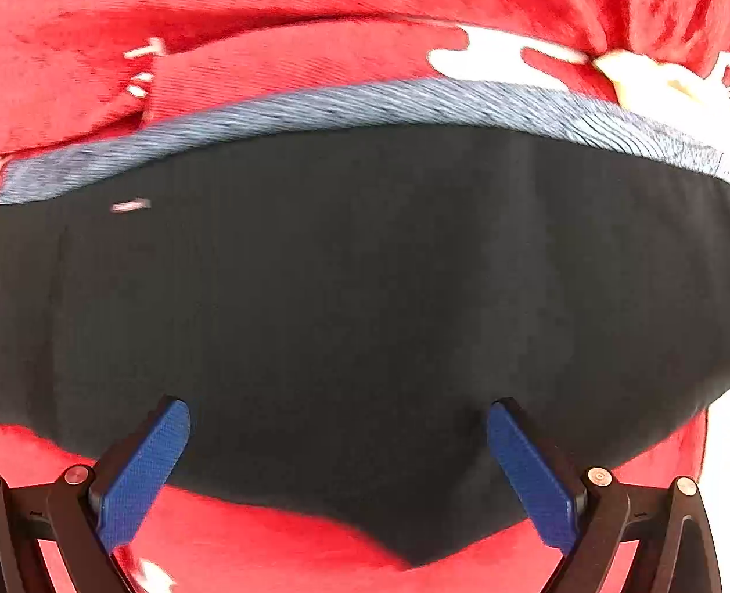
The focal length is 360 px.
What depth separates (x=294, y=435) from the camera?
129mm

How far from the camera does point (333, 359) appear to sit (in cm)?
13.6

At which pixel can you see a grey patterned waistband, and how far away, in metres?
(389, 102), 0.161 metres

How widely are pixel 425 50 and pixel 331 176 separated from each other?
0.111m

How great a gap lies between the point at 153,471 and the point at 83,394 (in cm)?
9.9

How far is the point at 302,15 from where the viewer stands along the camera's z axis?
17.0 cm

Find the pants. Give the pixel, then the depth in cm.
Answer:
(360,306), 14.0 cm

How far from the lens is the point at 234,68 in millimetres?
172

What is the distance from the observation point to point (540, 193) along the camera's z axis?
0.150 m

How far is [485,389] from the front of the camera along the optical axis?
0.130 m

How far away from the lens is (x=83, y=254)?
0.151 metres

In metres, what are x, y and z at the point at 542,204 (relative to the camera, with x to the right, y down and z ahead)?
(0.084, -0.042, 0.149)

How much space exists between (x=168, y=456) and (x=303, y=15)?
0.240 metres

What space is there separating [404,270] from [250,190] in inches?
3.12

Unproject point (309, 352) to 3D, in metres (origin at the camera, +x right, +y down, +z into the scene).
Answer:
(-0.021, 0.022, 0.137)

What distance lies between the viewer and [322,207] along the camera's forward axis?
0.493 ft
